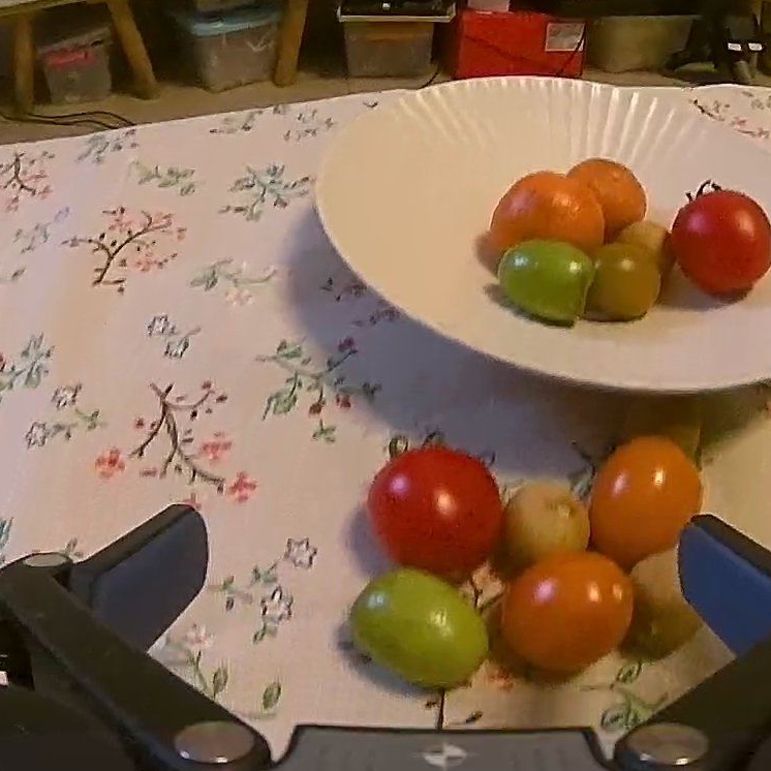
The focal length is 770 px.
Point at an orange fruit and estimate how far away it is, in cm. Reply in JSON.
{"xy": [645, 500], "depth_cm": 20.4}
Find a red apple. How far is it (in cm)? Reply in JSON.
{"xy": [720, 240], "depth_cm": 26.9}
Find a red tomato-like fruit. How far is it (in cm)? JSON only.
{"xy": [435, 509], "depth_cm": 19.7}
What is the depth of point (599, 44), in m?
1.25
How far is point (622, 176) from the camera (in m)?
0.31
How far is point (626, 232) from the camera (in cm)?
29.7
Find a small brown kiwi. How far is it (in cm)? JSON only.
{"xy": [547, 525], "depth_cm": 20.1}
